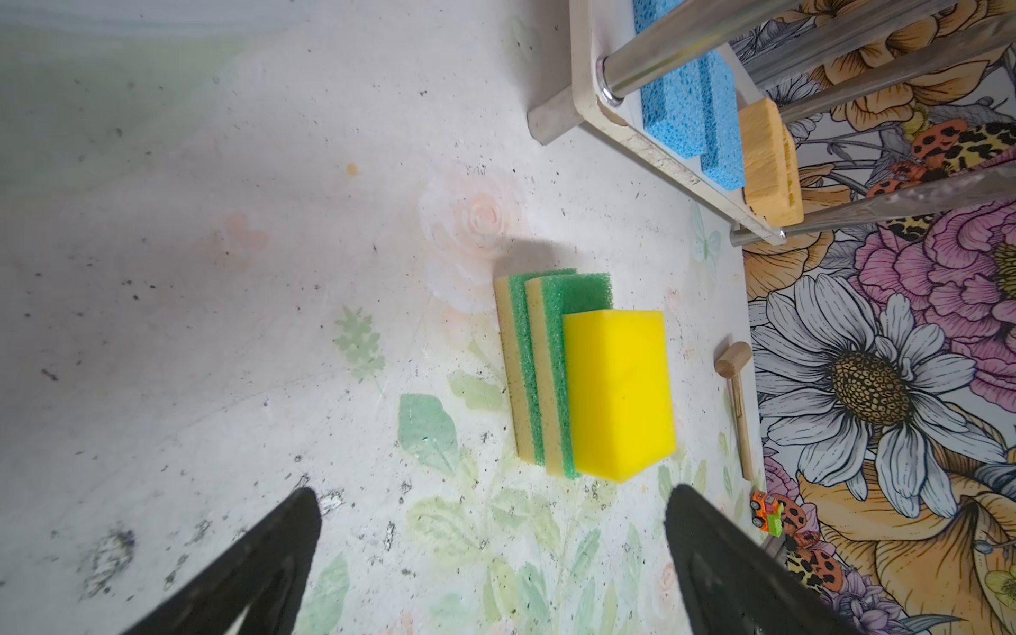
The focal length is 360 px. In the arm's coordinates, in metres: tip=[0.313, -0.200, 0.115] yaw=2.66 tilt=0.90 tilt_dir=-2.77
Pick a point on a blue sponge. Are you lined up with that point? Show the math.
Blue sponge: pixel (725, 155)
Where the gripper would land if lowered straight down: (355, 449)
Offset right in the picture ≈ 0.301 m
Offset up in the picture ≈ 0.219 m
Picture right, in the arm's axes = (cos(yaw), sin(yaw)) = (cos(2.66), sin(2.66)) = (-0.886, 0.463)
Picture up, in the arm's axes = (-sin(yaw), cos(yaw)) = (-0.463, -0.886)
Move = offset right · picture right + offset up · picture up = 0.301 · (-0.886, 0.463) + 0.219 · (-0.463, -0.886) = (-0.368, -0.055) m
Goal = tip + move = (0.313, -0.200) + (-0.368, -0.055) = (-0.055, -0.255) m
Length of the move = √((-0.368)² + (-0.055)²) = 0.372 m
Lined up (within 0.02 m)? 0.372 ≥ 0.02, so no
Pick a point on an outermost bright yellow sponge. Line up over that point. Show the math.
Outermost bright yellow sponge: pixel (615, 342)
Where the gripper would land if lowered straight down: (355, 449)
Offset right in the picture ≈ 0.112 m
Offset up in the picture ≈ 0.049 m
Picture right, in the arm's axes = (cos(yaw), sin(yaw)) = (cos(2.66), sin(2.66)) = (-0.886, 0.463)
Picture up, in the arm's axes = (-sin(yaw), cos(yaw)) = (-0.463, -0.886)
Move = offset right · picture right + offset up · picture up = 0.112 · (-0.886, 0.463) + 0.049 · (-0.463, -0.886) = (-0.122, 0.008) m
Goal = tip + move = (0.313, -0.200) + (-0.122, 0.008) = (0.191, -0.192) m
Length of the move = √((-0.122)² + 0.008²) = 0.122 m
Lined up before moving (within 0.02 m)? 0.122 ≥ 0.02, so no
